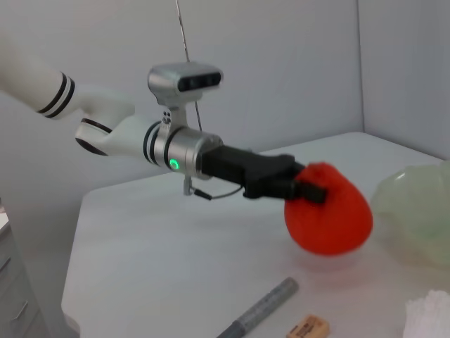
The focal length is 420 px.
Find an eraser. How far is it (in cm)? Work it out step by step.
Location: (313, 327)
Edge pixels: (295, 326), (329, 326)
Apparent size = 329 - 295 = 34 px
Real size ≈ 2.8 cm
Depth = focal length · real size / apparent size = 420 · 2.8 / 34 = 34.6 cm
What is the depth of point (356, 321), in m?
0.38
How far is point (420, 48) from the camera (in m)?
0.71
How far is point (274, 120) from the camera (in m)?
0.92
